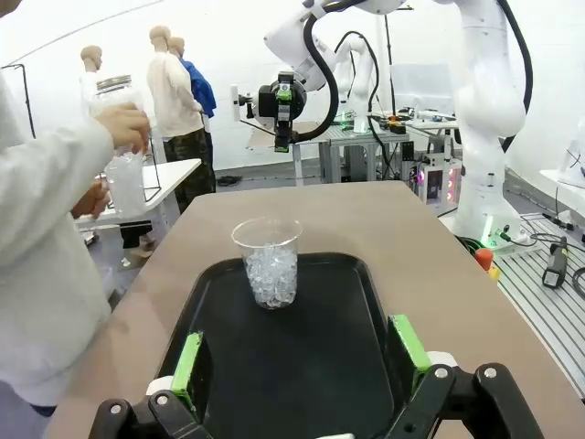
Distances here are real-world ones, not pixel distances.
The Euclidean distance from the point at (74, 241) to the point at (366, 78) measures 2160 millimeters.
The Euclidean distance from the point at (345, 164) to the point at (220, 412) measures 2686 millimeters.
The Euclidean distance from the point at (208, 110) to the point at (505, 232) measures 2300 millimeters.
